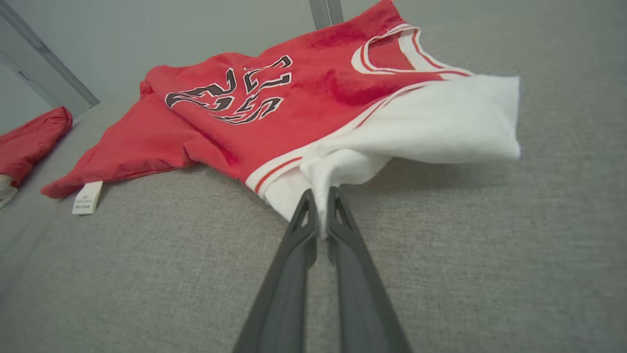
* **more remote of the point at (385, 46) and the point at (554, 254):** point at (385, 46)
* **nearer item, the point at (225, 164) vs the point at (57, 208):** point at (225, 164)
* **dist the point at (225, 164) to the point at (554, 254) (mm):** 188
